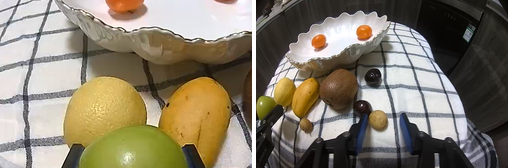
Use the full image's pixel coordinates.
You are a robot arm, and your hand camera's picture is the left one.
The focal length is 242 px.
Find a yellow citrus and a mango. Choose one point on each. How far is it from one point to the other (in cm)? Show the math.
Yellow citrus: at (104, 110), depth ≈ 14.6 cm
Mango: at (197, 116), depth ≈ 15.7 cm
Offset in the image plane ≈ 6.0 cm
Depth offset = 15.7 - 14.6 = 1.1 cm
Total distance = sqrt(offset in the image plane^2 + depth offset^2) = sqrt(6.0^2 + 1.1^2) = 6.1 cm
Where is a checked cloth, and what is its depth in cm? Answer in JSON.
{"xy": [10, 65], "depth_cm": 25.2}
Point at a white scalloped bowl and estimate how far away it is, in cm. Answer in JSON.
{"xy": [175, 51], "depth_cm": 18.0}
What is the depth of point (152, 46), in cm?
17.6
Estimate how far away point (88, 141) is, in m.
0.14
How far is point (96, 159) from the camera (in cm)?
8.7
